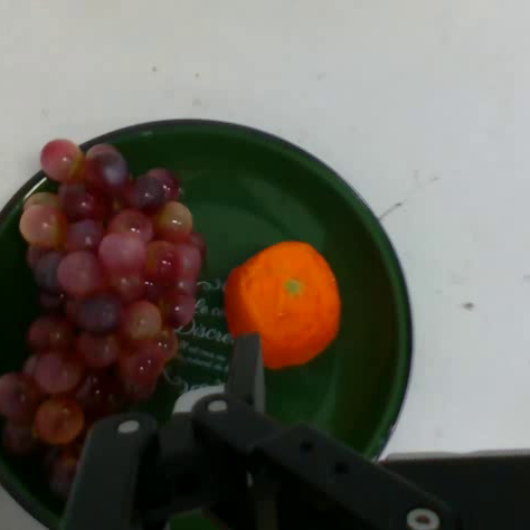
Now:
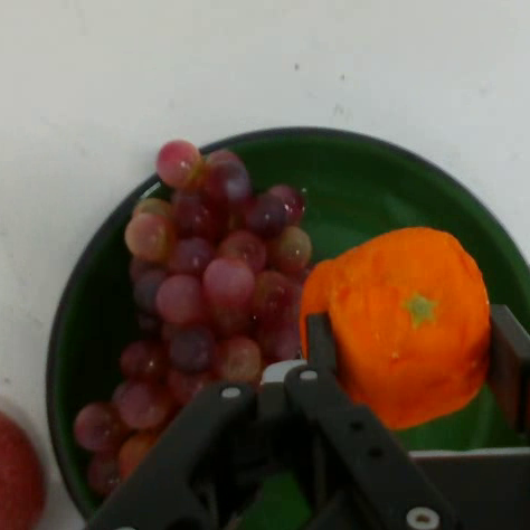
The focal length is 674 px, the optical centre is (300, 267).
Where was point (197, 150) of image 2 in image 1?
[77, 146]
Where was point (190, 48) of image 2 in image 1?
[58, 59]
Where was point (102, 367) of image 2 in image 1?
[11, 350]
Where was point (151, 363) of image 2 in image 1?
[58, 335]
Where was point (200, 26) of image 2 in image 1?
[65, 38]
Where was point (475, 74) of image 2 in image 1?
[315, 63]
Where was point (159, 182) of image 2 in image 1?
[45, 177]
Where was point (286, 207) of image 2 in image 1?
[164, 187]
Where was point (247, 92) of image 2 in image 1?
[116, 93]
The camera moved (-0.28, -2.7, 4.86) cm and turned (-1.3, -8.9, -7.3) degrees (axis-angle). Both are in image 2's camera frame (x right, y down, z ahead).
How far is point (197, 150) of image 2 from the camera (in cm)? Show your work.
In image 1: (77, 146)
Lens distortion: small
Without the rotation = (77, 146) rotated by (1.3, 8.9, 7.3) degrees = (205, 115)
Parallax in y = 115 - 150 = -35 px
Pixels from centre = 115 - 267 = -152 px
Depth = (focal length × move down - pixels from centre × move ahead) / parallax = (674 × (-2.7) - (-152) × 4.86) / (-35) = (-1819.8 - (-738.72)) / (-35) = -1081.08 / (-35) = 30.9 cm
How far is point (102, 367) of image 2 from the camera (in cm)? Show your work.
In image 1: (11, 350)
Lens distortion: small
Without the rotation = (11, 350) rotated by (1.3, 8.9, 7.3) degrees = (122, 302)
Parallax in y = 302 - 367 = -65 px
Pixels from centre = 302 - 267 = 35 px
Depth = (focal length × move down - pixels from centre × move ahead) / parallax = (674 × (-2.7) - 35 × 4.86) / (-65) = (-1819.8 - 170.1) / (-65) = -1989.9 / (-65) = 30.6 cm
